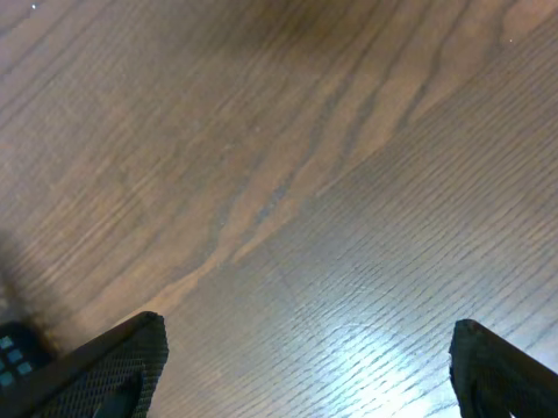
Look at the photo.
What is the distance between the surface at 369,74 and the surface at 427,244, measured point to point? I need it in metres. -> 0.113 m
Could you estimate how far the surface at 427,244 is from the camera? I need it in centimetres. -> 23.5 cm
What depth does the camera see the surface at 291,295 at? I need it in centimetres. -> 26.1 cm
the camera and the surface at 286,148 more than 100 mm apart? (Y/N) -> Y
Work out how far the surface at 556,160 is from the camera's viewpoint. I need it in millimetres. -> 210 mm
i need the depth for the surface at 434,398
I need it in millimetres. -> 245 mm
